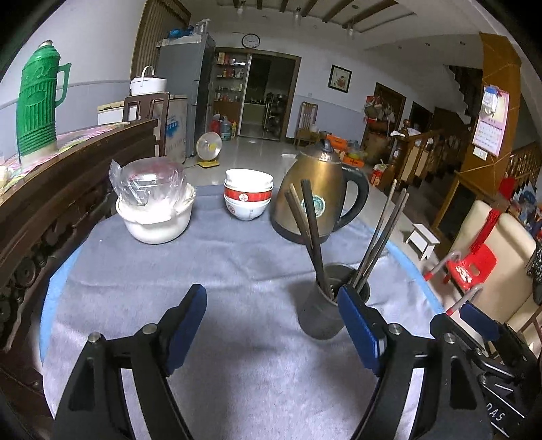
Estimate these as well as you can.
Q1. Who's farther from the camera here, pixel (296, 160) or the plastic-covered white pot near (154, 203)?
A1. pixel (296, 160)

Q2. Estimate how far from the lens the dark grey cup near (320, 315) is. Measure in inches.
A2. approx. 10.2 in

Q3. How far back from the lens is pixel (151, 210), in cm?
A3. approx. 33.3 cm

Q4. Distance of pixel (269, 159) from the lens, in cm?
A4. approx. 309.9 cm

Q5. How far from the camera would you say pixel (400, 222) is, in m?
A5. approx. 2.098 m

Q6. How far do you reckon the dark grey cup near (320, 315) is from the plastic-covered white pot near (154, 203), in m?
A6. approx. 0.331 m

